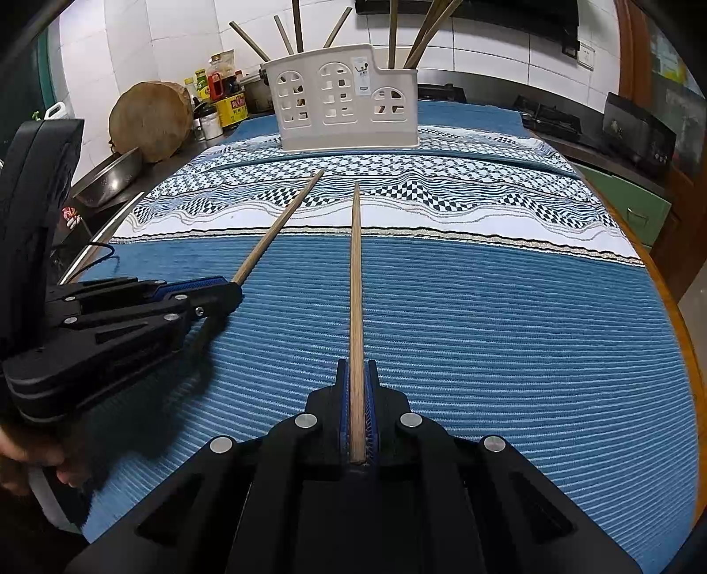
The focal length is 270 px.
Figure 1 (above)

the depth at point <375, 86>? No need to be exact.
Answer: 246 mm
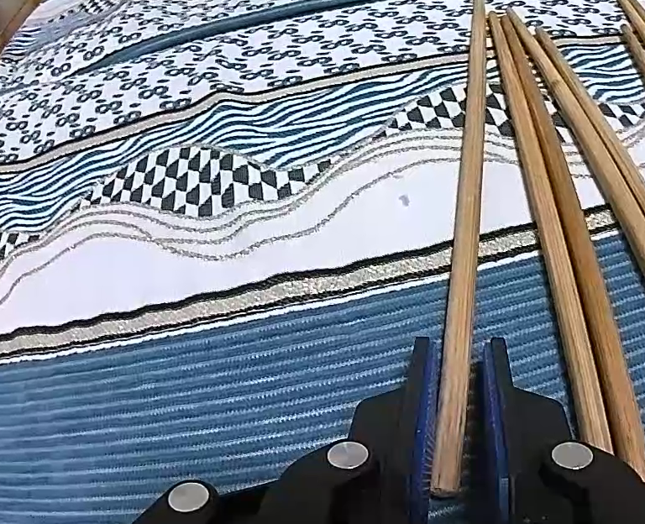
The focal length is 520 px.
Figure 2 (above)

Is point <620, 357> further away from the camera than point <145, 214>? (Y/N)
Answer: N
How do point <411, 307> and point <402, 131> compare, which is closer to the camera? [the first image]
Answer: point <411, 307>
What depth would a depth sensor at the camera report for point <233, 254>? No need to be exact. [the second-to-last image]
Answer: 207 mm
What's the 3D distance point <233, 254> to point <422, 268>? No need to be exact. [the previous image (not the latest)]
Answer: 148 mm
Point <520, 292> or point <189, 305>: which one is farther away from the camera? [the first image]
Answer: point <520, 292>
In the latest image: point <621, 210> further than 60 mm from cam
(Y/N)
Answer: Y
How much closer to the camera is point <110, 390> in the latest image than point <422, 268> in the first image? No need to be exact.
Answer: 27 mm
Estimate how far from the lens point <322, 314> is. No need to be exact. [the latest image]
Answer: 146 mm
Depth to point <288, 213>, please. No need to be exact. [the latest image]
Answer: 169 mm
